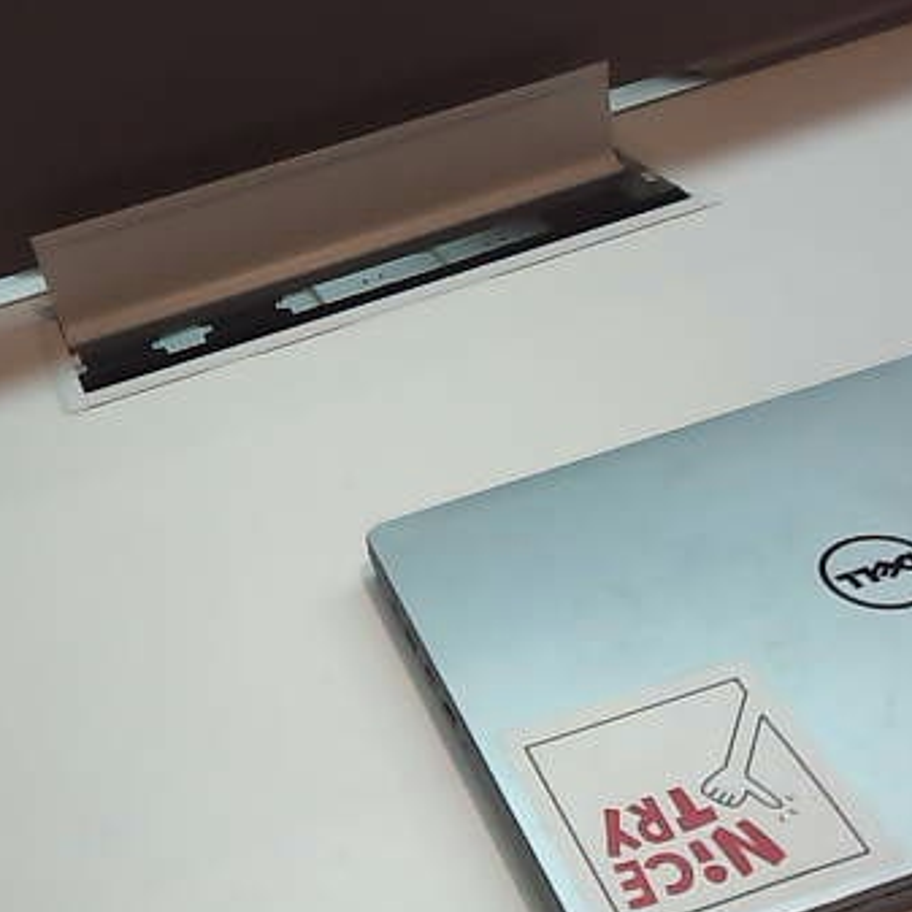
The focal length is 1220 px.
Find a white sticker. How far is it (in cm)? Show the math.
Location: (691, 799)
Edge pixels: (566, 851), (820, 759)
Size in pixels = √((820 - 566)² + (851 - 759)²) = 270 px
Physical size ≈ 8.7 cm
Depth = focal length × physical size / size in pixels = 1220 × 8.7 / 270 = 39.3 cm
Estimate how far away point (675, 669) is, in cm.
42.7
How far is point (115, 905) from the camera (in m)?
0.421
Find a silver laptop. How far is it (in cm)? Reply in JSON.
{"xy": [780, 667], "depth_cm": 41.9}
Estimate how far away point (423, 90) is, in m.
0.763
